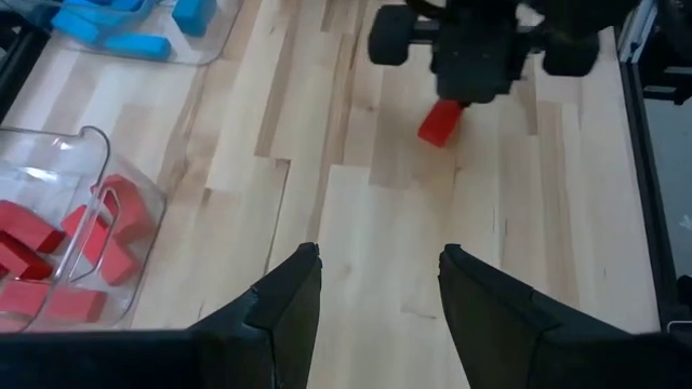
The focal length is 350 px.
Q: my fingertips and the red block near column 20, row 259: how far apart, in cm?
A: Close to 38.9 centimetres.
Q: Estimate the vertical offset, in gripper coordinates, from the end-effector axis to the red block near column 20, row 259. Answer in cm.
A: The up/down offset of the red block near column 20, row 259 from the tool axis, in gripper coordinates, is 11.1 centimetres down.
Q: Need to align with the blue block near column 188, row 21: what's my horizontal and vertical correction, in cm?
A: 20.9 centimetres to the left and 11.4 centimetres up, then it's aligned.
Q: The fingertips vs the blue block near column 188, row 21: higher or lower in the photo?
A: In the photo, the fingertips appear lower than the blue block near column 188, row 21.
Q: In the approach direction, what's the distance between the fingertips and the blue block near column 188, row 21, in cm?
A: 37.9 centimetres in the pointing direction.
